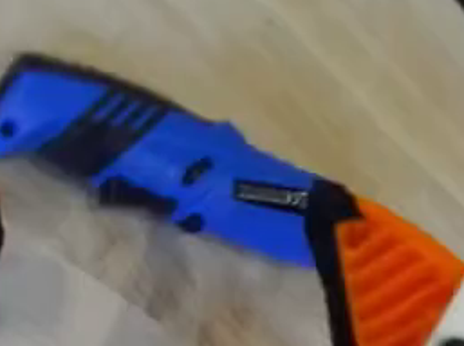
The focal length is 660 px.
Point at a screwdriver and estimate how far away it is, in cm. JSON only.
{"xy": [165, 168], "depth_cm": 27.1}
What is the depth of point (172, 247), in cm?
31.7
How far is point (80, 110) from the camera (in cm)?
25.9
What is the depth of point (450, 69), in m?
0.443
